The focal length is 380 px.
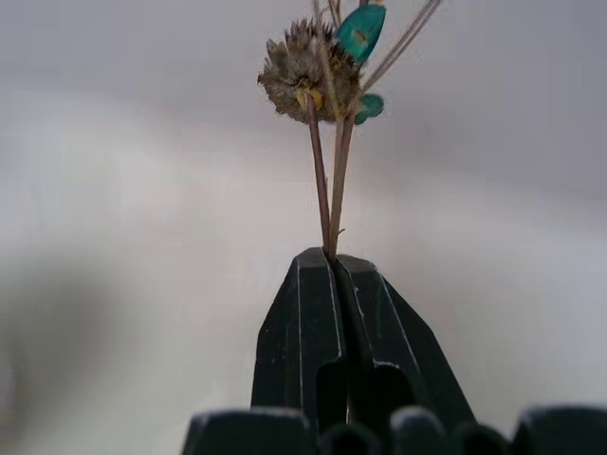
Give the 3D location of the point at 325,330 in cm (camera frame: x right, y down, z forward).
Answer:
(0.5, 1.8, 6.4)

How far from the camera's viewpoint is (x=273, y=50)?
100 millimetres

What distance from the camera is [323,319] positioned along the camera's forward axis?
0.066m

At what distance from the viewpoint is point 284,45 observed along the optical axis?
0.101 m

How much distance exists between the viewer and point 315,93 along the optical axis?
0.332 feet

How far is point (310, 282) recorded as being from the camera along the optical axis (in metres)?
0.074

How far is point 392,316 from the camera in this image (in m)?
0.068

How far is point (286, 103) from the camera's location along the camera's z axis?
0.344ft

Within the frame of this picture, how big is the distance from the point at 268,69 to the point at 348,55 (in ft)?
0.071

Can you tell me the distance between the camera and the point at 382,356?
61mm

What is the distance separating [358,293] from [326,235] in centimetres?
3.4

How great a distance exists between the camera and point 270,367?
0.201ft

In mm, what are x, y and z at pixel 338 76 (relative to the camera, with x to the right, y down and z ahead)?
(11, -41, 100)

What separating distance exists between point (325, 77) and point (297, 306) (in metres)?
0.063

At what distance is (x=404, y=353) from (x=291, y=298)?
22mm

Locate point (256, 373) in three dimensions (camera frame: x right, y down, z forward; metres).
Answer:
(-0.007, 0.024, 0.062)

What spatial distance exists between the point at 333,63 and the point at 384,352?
7.4 cm
